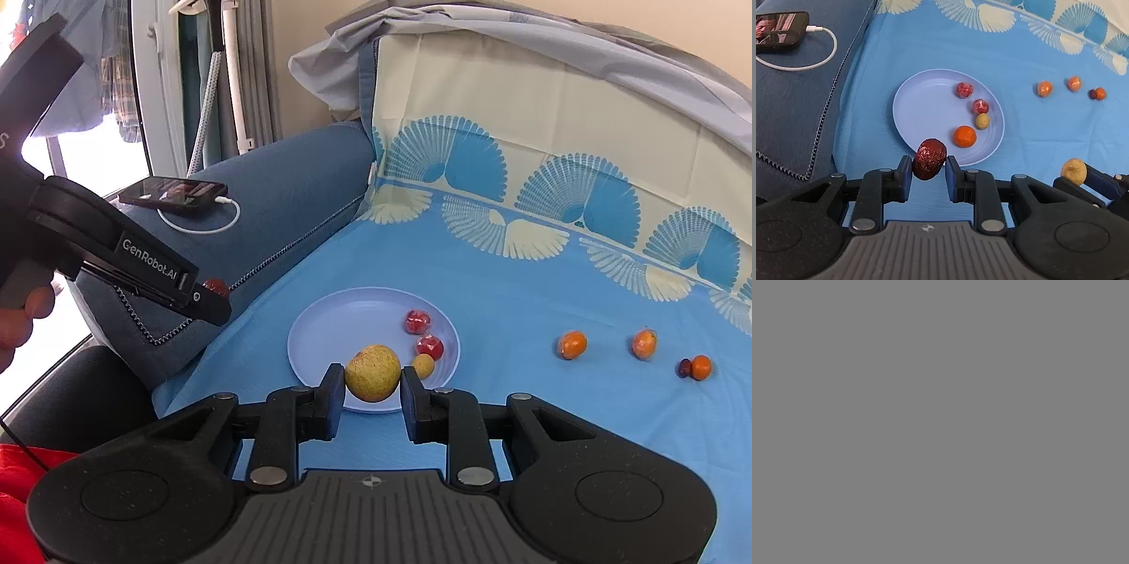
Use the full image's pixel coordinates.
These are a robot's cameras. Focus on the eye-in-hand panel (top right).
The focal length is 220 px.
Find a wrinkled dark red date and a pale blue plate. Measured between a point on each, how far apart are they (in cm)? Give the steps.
Wrinkled dark red date: pixel (929, 158), depth ≈ 14.4 cm
Pale blue plate: pixel (924, 105), depth ≈ 39.4 cm
Gap across the image ≈ 4.0 cm
Depth gap = 39.4 - 14.4 = 25.0 cm
Straight-line distance = sqrt(gap across the image^2 + depth gap^2) = sqrt(4.0^2 + 25.0^2) = 25.3 cm
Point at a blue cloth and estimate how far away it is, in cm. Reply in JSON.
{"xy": [1038, 146], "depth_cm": 38.9}
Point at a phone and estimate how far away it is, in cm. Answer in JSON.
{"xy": [757, 32], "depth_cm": 21.1}
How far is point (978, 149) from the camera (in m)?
0.360
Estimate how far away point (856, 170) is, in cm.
30.4
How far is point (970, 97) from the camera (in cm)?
42.2
